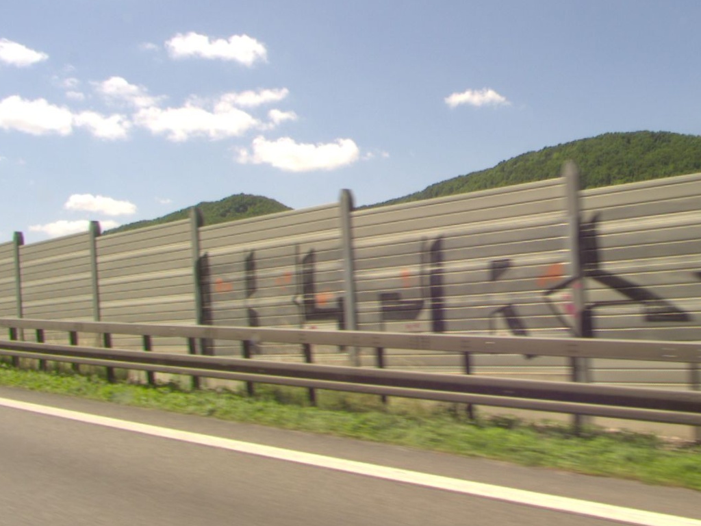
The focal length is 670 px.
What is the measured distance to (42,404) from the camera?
36.2 feet

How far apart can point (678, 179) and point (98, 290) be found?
43.6 ft

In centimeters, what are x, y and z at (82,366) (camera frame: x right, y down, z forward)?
(-531, 204, 1460)

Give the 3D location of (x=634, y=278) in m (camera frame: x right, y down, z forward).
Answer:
(3.54, 0.18, 7.96)

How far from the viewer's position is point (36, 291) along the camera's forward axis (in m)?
18.9

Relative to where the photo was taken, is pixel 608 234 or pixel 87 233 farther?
pixel 87 233

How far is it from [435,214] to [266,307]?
13.2 ft

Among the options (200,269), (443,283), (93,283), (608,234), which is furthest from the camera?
(93,283)

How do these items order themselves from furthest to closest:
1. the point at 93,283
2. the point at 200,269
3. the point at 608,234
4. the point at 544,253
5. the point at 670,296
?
the point at 93,283 > the point at 200,269 > the point at 544,253 > the point at 608,234 > the point at 670,296

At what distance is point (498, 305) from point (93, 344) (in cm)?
931

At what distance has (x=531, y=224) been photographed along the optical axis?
8939 mm

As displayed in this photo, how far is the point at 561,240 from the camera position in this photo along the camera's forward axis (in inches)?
341

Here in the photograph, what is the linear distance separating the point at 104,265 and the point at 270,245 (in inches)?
227

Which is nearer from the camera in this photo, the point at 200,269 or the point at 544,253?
the point at 544,253

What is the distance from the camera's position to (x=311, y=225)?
11803mm

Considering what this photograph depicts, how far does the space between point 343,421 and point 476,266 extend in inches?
115

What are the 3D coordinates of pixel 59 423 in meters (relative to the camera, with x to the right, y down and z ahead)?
(-3.63, 1.98, 9.21)

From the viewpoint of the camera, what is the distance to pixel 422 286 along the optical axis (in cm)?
1021

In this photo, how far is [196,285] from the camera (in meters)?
14.0

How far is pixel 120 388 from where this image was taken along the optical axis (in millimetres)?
11553

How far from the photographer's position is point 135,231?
1557 cm

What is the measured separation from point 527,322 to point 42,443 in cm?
596

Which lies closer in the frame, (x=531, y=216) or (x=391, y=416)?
(x=391, y=416)
